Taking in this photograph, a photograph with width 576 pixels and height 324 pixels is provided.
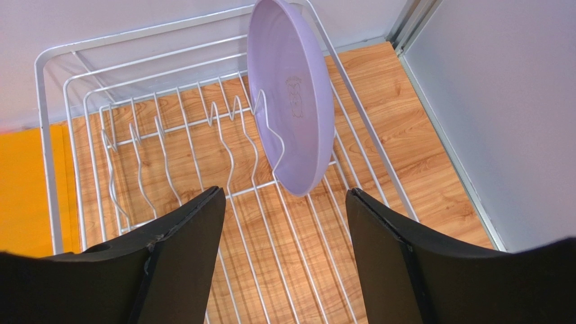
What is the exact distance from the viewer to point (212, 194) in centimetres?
13.4

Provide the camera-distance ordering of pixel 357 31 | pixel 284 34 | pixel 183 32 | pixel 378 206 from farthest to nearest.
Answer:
pixel 357 31 > pixel 183 32 > pixel 284 34 > pixel 378 206

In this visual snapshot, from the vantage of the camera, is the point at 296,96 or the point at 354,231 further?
the point at 296,96

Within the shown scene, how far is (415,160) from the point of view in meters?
0.400

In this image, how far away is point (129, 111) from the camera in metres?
0.390

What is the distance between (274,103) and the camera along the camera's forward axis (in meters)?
0.351

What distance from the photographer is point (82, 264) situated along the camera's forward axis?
0.049m

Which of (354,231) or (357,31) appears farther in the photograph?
(357,31)

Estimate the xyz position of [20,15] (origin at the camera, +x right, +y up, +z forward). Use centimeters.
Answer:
(-23.9, 13.2, 26.1)

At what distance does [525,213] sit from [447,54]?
0.231 meters

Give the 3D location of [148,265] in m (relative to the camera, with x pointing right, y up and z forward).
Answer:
(-0.034, -0.026, 0.071)

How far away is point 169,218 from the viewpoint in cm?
10.2

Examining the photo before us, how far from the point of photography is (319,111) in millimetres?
213

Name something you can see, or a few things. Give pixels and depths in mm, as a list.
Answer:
- lavender plate (290,101): 316 mm
- rack (42,108): 276 mm

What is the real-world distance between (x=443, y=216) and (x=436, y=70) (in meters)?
0.216

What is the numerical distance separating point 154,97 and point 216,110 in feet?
0.321

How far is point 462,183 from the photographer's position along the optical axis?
405 mm

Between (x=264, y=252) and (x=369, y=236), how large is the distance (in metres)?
0.262
